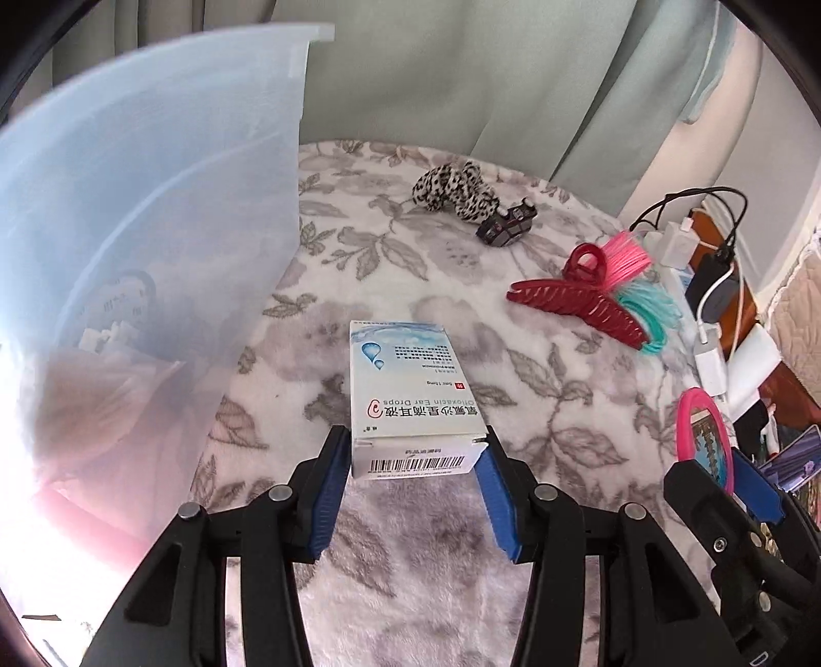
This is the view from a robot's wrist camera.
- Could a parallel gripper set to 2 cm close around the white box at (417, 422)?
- No
